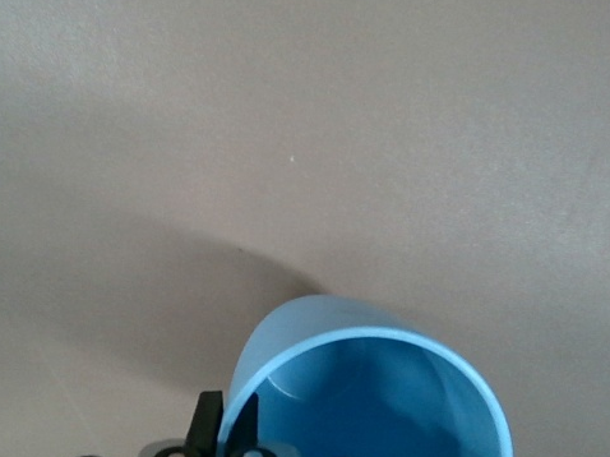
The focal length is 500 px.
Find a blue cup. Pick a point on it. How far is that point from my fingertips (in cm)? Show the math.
Where the fingertips would meet: at (226, 441), depth ≈ 16.4 cm
Blue cup: at (368, 434), depth ≈ 19.8 cm
Ahead = object depth - fingertip depth = 19.8 - 16.4 = 3.4 cm
Right of the fingertips ≈ 5.5 cm
Down from the fingertips ≈ 1.0 cm
Total distance = √(ahead² + right² + down²) = √(3.4² + 5.5² + 1.0²) = 6.5 cm
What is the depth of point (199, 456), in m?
0.119
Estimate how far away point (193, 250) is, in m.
0.226
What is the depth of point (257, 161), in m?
0.218
